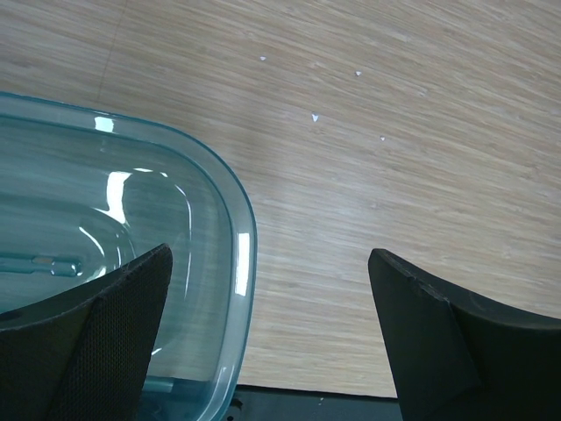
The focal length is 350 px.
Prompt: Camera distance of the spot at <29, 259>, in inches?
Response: 10.7 in

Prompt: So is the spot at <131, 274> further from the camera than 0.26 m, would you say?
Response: nope

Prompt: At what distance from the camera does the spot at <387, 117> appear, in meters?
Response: 0.304 m

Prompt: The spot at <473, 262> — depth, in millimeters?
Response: 361 mm

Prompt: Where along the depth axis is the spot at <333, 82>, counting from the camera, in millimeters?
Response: 287 mm

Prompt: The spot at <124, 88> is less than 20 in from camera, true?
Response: yep

